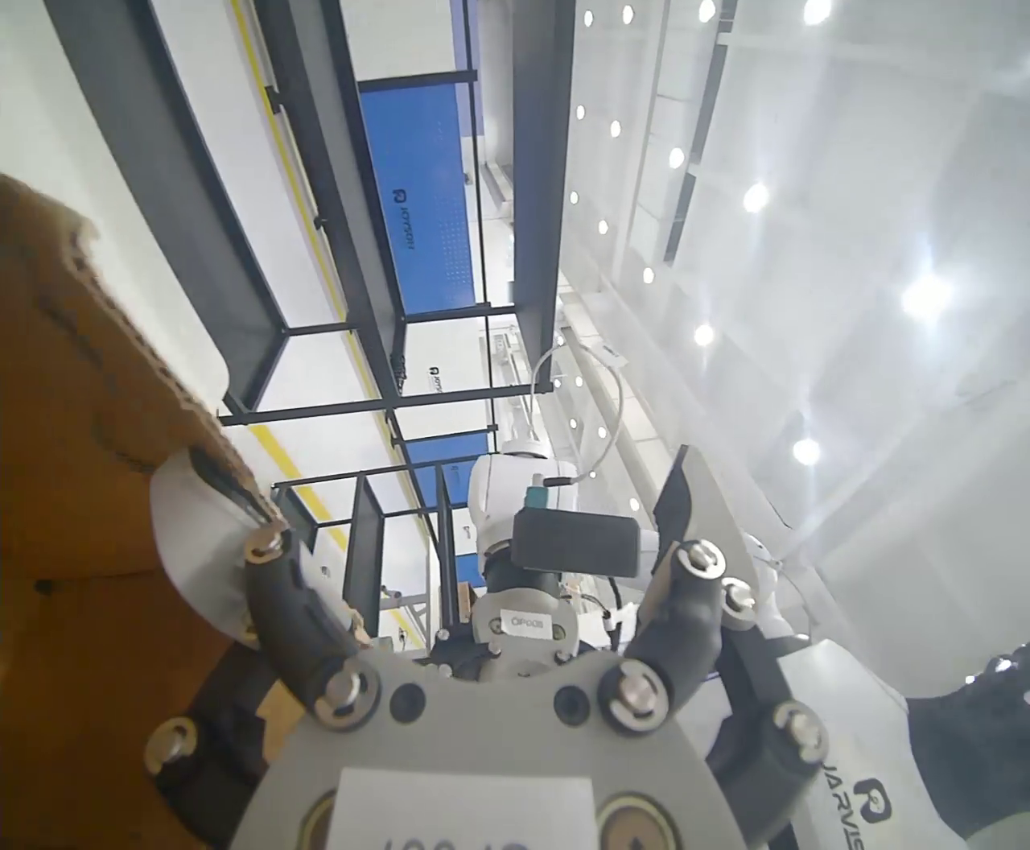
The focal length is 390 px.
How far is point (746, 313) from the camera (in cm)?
452.7
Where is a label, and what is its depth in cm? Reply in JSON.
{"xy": [520, 624], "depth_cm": 24.9}
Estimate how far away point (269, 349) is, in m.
0.997
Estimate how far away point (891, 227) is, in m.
3.099
